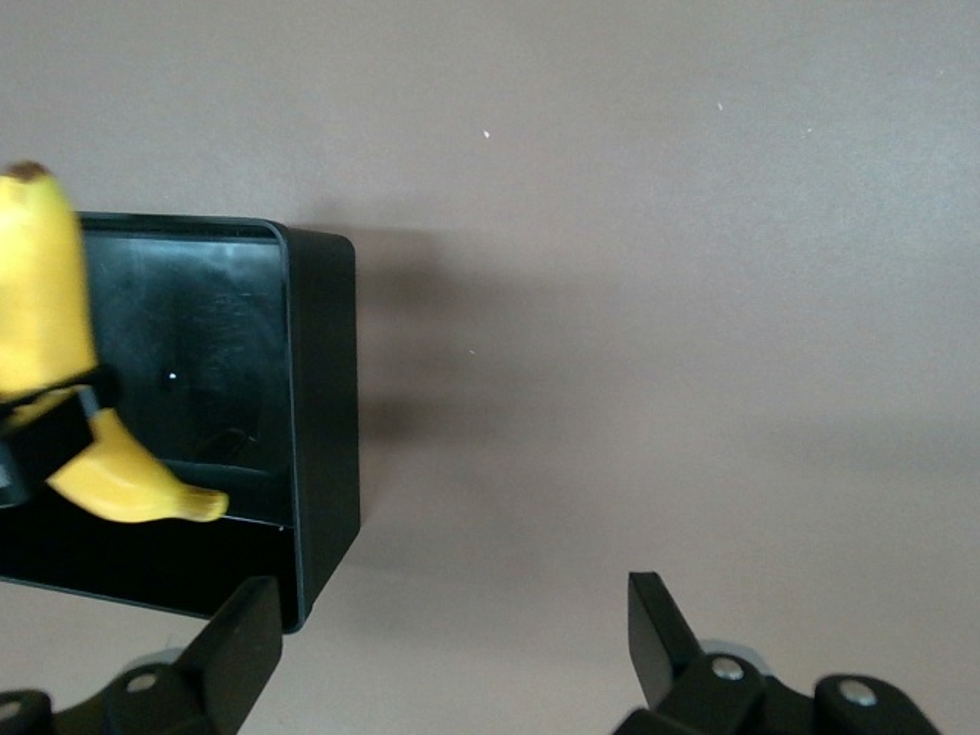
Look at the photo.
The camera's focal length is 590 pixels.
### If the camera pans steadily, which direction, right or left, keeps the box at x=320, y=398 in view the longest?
left

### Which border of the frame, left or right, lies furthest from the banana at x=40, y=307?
right

